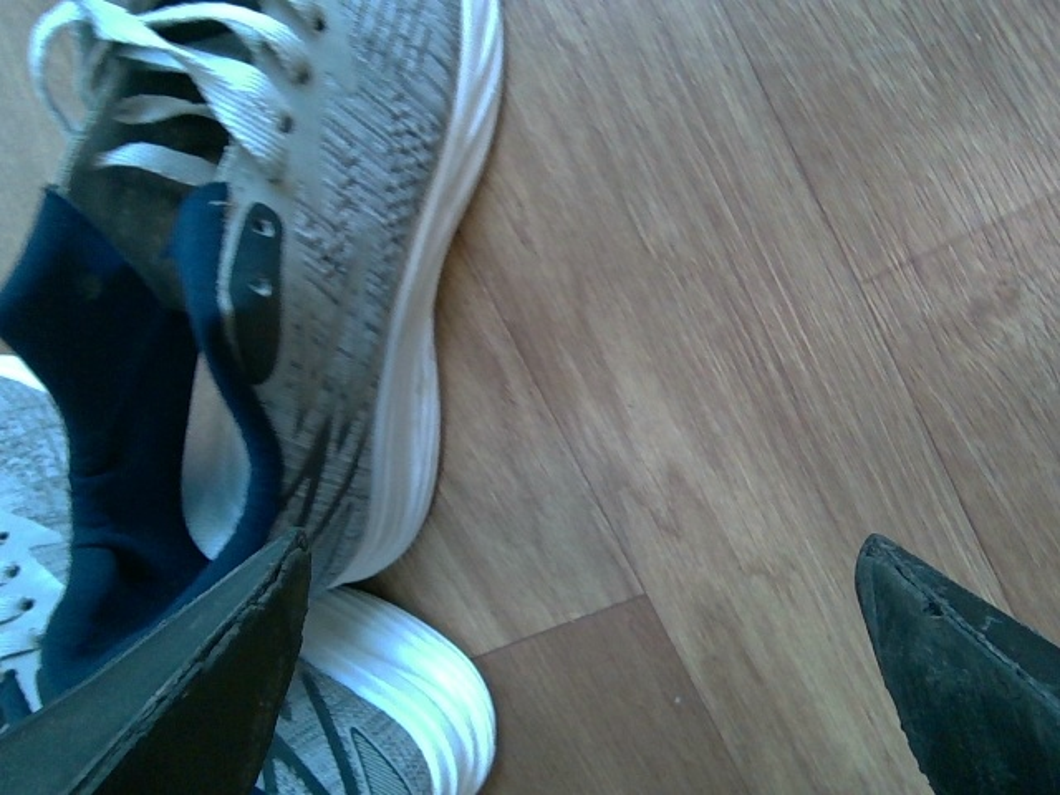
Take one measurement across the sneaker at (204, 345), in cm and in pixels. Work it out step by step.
True size: about 11.6 cm
Edges: (12, 345), (433, 345)
Apparent size = 433 - 12 = 421 px
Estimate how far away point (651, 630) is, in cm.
23.8
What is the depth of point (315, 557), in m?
0.186
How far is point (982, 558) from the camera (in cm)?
20.9
